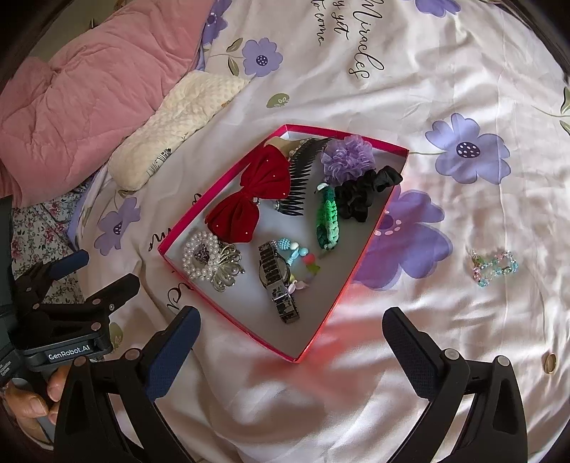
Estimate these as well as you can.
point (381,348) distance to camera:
15.3cm
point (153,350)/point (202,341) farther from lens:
point (202,341)
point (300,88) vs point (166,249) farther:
point (300,88)
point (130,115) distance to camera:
39.2cm
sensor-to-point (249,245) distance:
24.0cm
